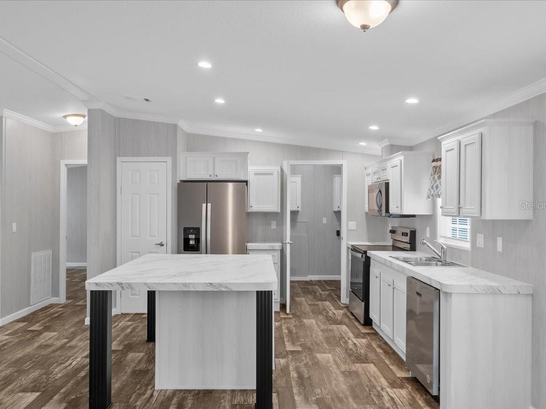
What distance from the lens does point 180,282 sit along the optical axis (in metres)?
2.50

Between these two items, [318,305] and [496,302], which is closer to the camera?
[496,302]

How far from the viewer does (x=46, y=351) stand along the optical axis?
3690 mm

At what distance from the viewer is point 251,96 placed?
3.63 metres

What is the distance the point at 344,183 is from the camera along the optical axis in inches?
222

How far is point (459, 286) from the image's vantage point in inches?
104

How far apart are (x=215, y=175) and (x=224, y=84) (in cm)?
199

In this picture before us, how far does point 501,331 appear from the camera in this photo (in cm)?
266

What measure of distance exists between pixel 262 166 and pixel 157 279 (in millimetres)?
3172

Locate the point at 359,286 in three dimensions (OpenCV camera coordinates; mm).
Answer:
(1085, 1027, 4737)

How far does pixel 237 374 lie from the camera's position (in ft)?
9.80

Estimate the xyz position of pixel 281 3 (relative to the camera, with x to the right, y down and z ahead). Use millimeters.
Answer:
(43, -1016, 1898)

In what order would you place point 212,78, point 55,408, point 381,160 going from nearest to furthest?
1. point 55,408
2. point 212,78
3. point 381,160

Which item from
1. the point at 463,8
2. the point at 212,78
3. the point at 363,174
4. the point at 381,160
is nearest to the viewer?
the point at 463,8

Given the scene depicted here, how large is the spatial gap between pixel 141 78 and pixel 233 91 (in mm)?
842

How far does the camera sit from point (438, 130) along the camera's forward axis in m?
4.05

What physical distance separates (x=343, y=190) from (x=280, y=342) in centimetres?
251

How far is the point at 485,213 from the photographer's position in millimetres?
2742

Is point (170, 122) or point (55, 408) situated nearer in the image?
point (55, 408)

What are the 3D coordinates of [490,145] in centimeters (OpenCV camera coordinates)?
(155, -42, 272)

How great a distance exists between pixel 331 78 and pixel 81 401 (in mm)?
3061

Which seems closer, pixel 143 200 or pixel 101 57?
pixel 101 57

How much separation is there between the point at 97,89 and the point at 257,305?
2.90 meters
